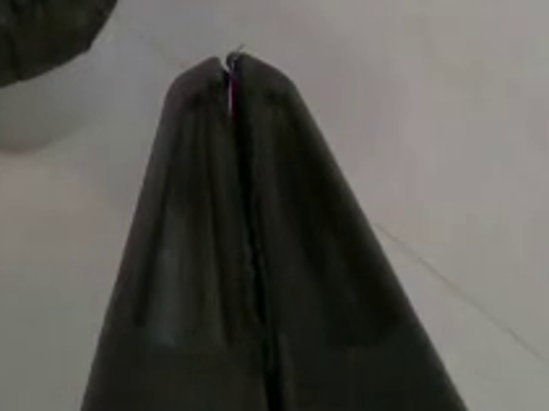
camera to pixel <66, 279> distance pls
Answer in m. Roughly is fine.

Around 0.72 m.

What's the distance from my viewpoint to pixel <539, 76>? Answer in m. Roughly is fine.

Around 0.78 m.

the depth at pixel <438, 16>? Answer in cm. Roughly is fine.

Around 79 cm.

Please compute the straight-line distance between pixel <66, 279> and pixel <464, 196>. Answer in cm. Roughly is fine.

Around 35 cm.

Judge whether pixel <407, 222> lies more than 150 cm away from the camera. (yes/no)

No.

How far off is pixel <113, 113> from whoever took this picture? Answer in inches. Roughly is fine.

Around 30 in.

